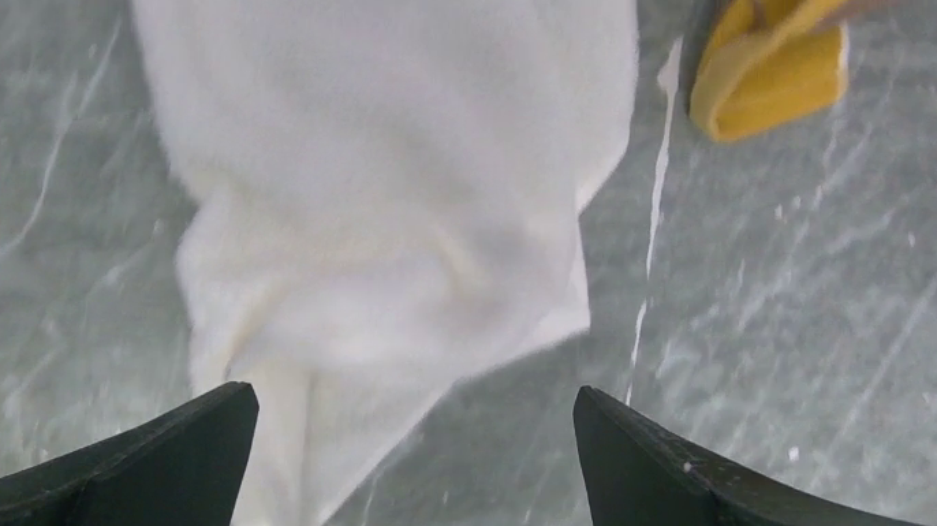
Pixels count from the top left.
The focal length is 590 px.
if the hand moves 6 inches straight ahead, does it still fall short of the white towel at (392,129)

no

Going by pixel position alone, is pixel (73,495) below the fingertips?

Yes.

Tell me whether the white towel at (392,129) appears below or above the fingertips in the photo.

The white towel at (392,129) appears above the fingertips in the photo.

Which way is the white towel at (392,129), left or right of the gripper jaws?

My answer: left.

